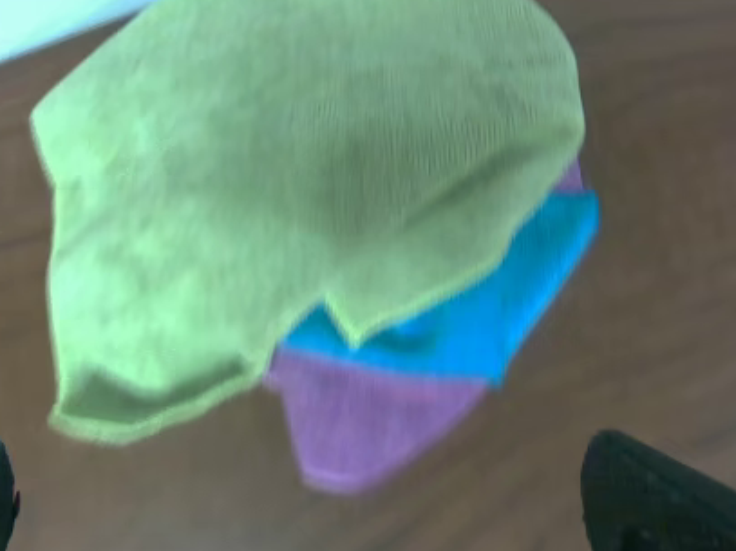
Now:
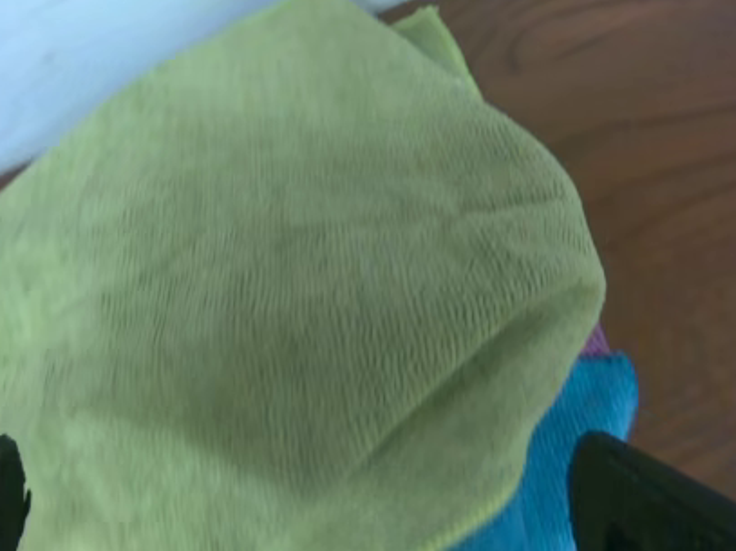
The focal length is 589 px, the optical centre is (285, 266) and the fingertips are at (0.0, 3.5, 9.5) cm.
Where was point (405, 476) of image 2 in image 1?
[425, 242]
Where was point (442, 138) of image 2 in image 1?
[478, 12]
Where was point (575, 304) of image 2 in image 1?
[560, 141]
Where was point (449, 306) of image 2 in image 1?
[469, 128]
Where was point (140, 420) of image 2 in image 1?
[241, 194]
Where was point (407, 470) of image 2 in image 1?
[427, 238]
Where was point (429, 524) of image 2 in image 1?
[437, 275]
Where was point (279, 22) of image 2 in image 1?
out of view
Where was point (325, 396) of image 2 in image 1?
[376, 182]
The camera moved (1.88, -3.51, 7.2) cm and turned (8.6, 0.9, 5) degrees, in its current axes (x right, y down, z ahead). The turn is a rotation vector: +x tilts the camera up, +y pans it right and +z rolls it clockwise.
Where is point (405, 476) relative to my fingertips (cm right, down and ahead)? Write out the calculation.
In image 1: (425, 242)
Lens distortion: small
Without the rotation = (425, 242) rotated by (-8.6, -0.9, -5) degrees = (417, 319)
Parallax in y = 319 - 476 = -157 px
Pixels from centre = 319 - 266 = 53 px
Depth = (focal length * move down - pixels from centre * move ahead) / parallax = (589 * (-3.51) - 53 * 7.2) / (-157) = (-2067.39 - 381.6) / (-157) = -2448.99 / (-157) = 15.6 cm
Right of the camera = (x - centre x) * depth / focal length = (405 - 285) * 15.6 / 589 = 3.2 cm
Down from the camera = (y - centre y) * depth / focal length = (476 - 266) * 15.6 / 589 = 5.6 cm
Offset = (right, down, depth) - fingertips = (3.2, 5.6, 15.6) - (0.0, 3.5, 9.5) = (3.2, 2.1, 6.1) cm
Would closing now pinch that exact spot? no
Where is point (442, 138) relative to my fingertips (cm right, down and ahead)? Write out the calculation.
In image 1: (478, 12)
Lens distortion: small
Without the rotation = (478, 12) rotated by (-8.6, -0.9, -5) degrees = (440, 98)
Parallax in y = 98 - 138 = -40 px
Pixels from centre = 98 - 266 = -168 px
Depth = (focal length * move down - pixels from centre * move ahead) / parallax = (589 * (-3.51) - (-168) * 7.2) / (-40) = (-2067.39 - (-1209.6)) / (-40) = -857.79 / (-40) = 21.4 cm
Right of the camera = (x - centre x) * depth / focal length = (442 - 285) * 21.4 / 589 = 5.7 cm
Down from the camera = (y - centre y) * depth / focal length = (138 - 266) * 21.4 / 589 = -4.7 cm
Offset = (right, down, depth) - fingertips = (5.7, -4.7, 21.4) - (0.0, 3.5, 9.5) = (5.7, -8.2, 11.9) cm
Would closing now pinch that exact spot? no
